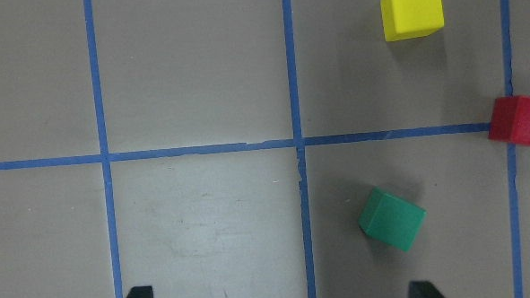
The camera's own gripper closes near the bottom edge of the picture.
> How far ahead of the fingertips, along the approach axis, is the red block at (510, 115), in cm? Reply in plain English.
Depth-wise, along the approach, the red block at (510, 115) lies in front of the fingers by 28.6cm.
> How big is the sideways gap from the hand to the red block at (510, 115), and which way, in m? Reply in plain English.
To line the gripper up with the red block at (510, 115), it needs to move 0.264m right.
